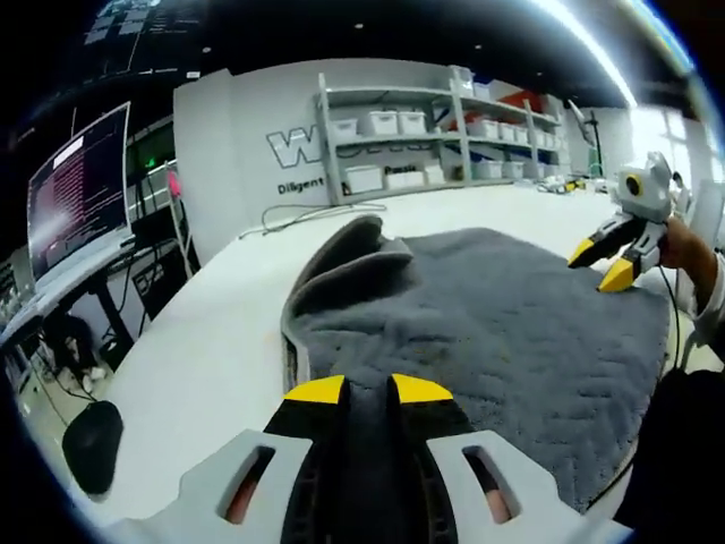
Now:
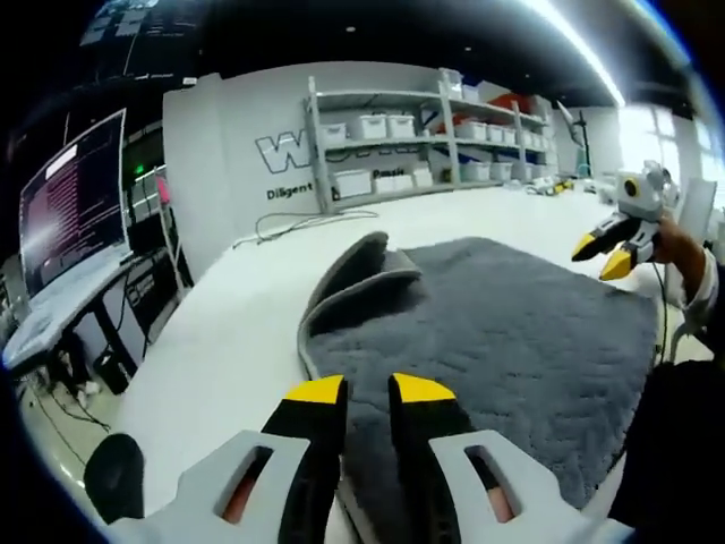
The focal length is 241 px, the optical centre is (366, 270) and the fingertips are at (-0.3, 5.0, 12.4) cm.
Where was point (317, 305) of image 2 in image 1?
[304, 285]
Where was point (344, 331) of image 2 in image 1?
[331, 312]
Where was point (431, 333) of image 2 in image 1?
[420, 317]
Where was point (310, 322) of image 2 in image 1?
[296, 302]
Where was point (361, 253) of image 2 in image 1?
[352, 236]
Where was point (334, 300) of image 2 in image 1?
[320, 280]
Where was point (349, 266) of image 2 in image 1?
[338, 248]
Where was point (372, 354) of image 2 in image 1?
[359, 335]
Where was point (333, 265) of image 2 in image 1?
[322, 245]
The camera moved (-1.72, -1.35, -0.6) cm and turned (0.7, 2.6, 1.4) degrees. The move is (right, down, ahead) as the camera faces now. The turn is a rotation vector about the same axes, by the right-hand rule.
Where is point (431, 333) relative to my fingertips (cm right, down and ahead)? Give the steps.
Match in image 1: (420, 317)
Lens distortion: small
Corrected for the turn = (420, 317) rotated by (-0.7, -2.6, -1.4) degrees = (410, 318)
Shift in x = 410 − 431 = -21 px
Pixels from centre = 410 − 366 = 44 px
Depth = (focal length × move right − pixels from centre × move ahead) ÷ shift = (241 × (-1.72) − 44 × (-0.6)) ÷ (-21) = (-414.52 − (-26.4)) ÷ (-21) = -388.12 ÷ (-21) = 18.5 cm
Right of the camera ≈ 5.2 cm
Down from the camera ≈ 5.1 cm
Offset = (right, down, depth) − fingertips = (5.2, 5.1, 18.5) − (-0.3, 5.0, 12.4) = (5.5, 0.1, 6.1) cm
Between the fingers? no
